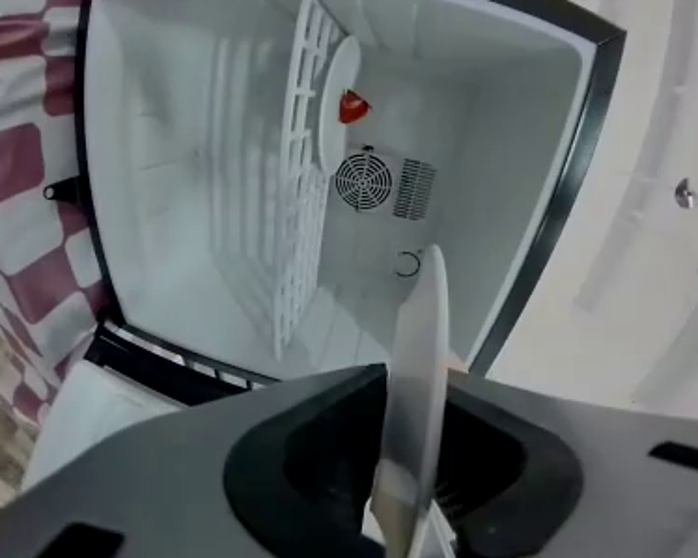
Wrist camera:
Which is the closer of the two, the spot at x=560, y=170 or the spot at x=471, y=224?
The spot at x=560, y=170
As seen in the photo, which lies farther from the camera: the spot at x=501, y=230 or the spot at x=512, y=0?
The spot at x=501, y=230
What distance separates the spot at x=461, y=69 from the camera (centimetres)?
25.6 cm
At what distance from the camera does the spot at x=465, y=191 appear (centimetres)?
30.9 cm
What depth would a depth sensor at the camera report for the spot at x=458, y=209 (centimetres)?
33.2 cm
how far the spot at x=560, y=170 from the spot at x=471, y=224
Report lengths in centimetres.
13.6 cm
